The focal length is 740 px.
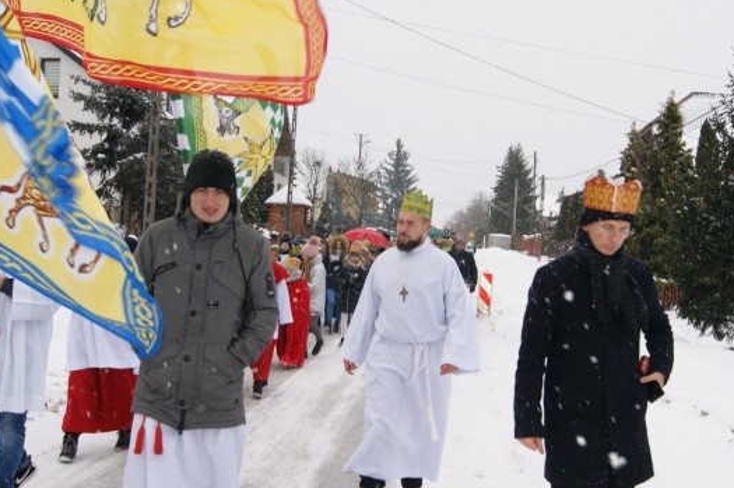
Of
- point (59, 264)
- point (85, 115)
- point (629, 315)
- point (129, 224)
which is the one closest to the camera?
point (59, 264)

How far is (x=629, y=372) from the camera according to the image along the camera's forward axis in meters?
3.27

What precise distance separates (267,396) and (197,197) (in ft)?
18.3

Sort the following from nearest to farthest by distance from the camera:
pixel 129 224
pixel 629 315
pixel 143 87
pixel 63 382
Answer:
pixel 629 315 < pixel 143 87 < pixel 63 382 < pixel 129 224

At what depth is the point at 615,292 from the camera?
129 inches

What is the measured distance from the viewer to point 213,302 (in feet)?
10.9

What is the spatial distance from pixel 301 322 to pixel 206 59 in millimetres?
5767

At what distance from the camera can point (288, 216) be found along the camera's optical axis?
29653 millimetres

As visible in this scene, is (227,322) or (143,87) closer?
(227,322)

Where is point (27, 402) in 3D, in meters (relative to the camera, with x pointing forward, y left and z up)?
(4.64, 2.13, -0.99)

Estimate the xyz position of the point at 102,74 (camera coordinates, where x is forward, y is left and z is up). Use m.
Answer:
(5.38, 1.91, 1.22)

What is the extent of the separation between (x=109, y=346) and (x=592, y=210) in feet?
14.1

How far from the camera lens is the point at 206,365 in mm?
3280

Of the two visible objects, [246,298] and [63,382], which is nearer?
[246,298]

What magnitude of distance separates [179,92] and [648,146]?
33.8 m

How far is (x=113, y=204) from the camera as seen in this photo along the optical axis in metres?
28.6

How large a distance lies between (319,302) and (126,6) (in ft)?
25.4

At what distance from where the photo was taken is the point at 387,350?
206 inches

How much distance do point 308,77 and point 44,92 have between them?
3.18 metres

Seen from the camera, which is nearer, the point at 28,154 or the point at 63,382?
the point at 28,154

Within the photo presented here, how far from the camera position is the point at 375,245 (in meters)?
18.5

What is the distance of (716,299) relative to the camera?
1405cm

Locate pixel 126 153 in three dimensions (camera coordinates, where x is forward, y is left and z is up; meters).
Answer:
(26.52, 8.57, 3.23)
